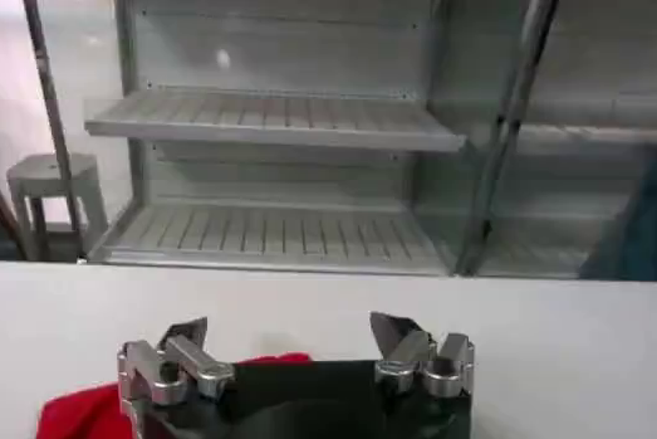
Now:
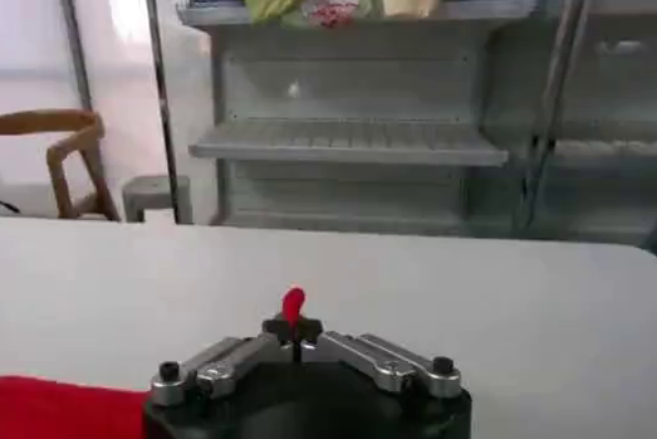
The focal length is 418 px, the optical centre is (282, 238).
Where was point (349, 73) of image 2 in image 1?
[285, 37]
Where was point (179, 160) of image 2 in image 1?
[71, 140]
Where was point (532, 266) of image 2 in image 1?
[576, 330]
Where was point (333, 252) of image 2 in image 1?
[280, 315]
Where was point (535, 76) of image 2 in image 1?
[500, 49]
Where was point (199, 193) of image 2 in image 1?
[109, 176]
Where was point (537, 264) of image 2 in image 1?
[583, 328]
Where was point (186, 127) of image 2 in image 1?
[81, 98]
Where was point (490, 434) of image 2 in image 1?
out of view
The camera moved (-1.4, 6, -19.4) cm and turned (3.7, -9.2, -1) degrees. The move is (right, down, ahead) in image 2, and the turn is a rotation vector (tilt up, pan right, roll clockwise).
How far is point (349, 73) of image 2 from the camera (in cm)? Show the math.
Match in image 1: (285, 37)
Lens distortion: small
Without the rotation = (285, 37) rotated by (-3.7, 9.2, 1) degrees = (355, 67)
Disparity in x = 355 − 349 = 6 px, too small to triangulate
Depth ≈ 140.7 cm
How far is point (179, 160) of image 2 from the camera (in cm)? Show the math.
Match in image 1: (71, 140)
Lens distortion: small
Without the rotation = (71, 140) rotated by (-3.7, 9.2, 1) degrees = (153, 171)
Disparity in x = 153 − 179 = -26 px
Pixels from centre = 153 − 282 = -129 px
Depth = (focal length × move right − pixels from centre × move ahead) ÷ disparity = (418 × (-1.4) − (-129) × (-19.4)) ÷ (-26) = (-585.2 − 2502.6) ÷ (-26) = -3087.8 ÷ (-26) = 118.8 cm
